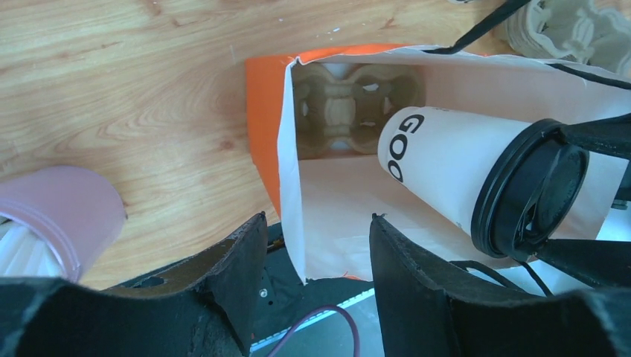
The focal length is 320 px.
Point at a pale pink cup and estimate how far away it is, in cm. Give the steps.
Position in the image: (62, 200)
Opposite edges: (30, 175), (105, 247)
Apparent span = sqrt((105 - 30)**2 + (247 - 175)**2) = 104 px
Actual span ~ 8.8 cm
Distance from the camera = focal length * actual span / apparent span = 320 * 8.8 / 104 = 27.1 cm
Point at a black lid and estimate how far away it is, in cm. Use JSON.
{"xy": [533, 182], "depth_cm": 16.7}
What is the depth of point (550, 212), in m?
0.19
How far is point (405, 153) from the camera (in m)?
0.23
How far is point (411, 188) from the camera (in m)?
0.23
